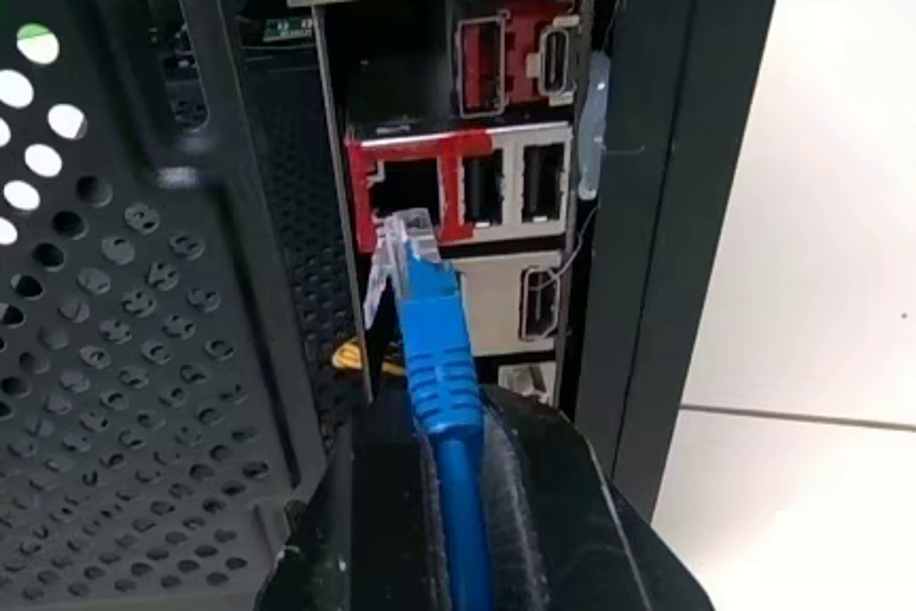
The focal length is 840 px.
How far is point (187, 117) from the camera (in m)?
0.112
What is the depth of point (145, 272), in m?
0.124
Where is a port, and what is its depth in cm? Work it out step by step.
Position in the image: (484, 181)
Edge pixels: (483, 155), (483, 225)
Size in pixels = 225 - 155 = 70 px
Actual size ~ 1.0 cm
Depth = focal length * actual size / size in pixels = 840 * 1.0 / 70 = 12.0 cm
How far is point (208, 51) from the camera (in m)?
0.103
